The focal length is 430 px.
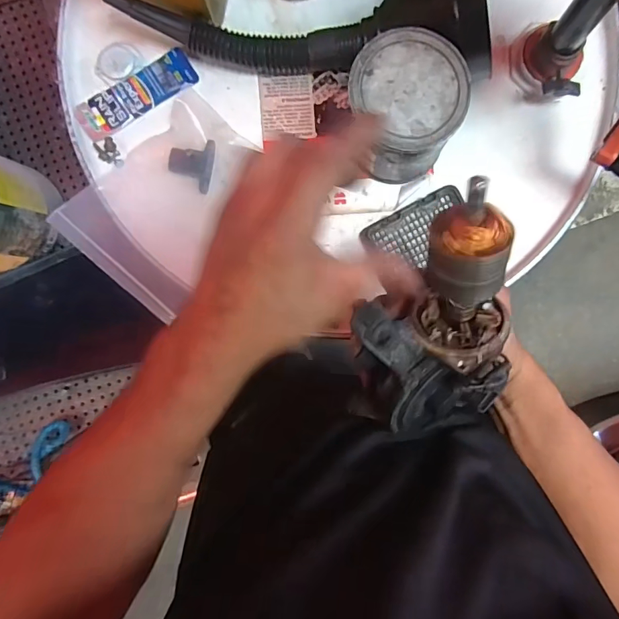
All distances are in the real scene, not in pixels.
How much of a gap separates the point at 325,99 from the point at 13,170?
47.0cm

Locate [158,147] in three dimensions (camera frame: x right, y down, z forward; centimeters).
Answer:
(-15.5, -17.0, 47.2)

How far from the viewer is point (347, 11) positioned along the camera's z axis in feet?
1.53

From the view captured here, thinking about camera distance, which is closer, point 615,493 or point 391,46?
point 615,493

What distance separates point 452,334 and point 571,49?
35.7 cm

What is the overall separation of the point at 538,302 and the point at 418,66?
113.3 centimetres

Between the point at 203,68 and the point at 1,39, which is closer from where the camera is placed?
the point at 203,68

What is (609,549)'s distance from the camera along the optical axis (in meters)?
0.27

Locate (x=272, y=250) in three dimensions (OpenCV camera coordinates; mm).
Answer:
(-17, -29, 212)

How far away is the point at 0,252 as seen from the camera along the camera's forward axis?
0.62 meters

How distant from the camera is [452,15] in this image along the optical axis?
1.173ft

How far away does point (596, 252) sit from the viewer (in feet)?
4.24

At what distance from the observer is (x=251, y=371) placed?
248 millimetres

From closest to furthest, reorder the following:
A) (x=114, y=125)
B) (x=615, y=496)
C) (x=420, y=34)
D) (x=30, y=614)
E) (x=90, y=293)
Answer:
(x=30, y=614) < (x=615, y=496) < (x=420, y=34) < (x=114, y=125) < (x=90, y=293)

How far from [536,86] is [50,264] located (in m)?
0.70

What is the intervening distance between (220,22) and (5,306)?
0.51 m

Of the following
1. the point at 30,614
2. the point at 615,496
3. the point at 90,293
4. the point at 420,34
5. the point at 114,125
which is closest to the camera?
the point at 30,614

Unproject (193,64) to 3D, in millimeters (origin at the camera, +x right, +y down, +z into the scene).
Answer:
(-120, -261, 473)

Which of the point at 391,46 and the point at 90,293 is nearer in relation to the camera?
the point at 391,46

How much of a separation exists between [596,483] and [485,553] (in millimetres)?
112

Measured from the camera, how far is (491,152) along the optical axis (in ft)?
1.50

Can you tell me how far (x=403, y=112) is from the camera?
1.197ft

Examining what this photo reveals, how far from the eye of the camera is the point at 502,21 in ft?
1.53
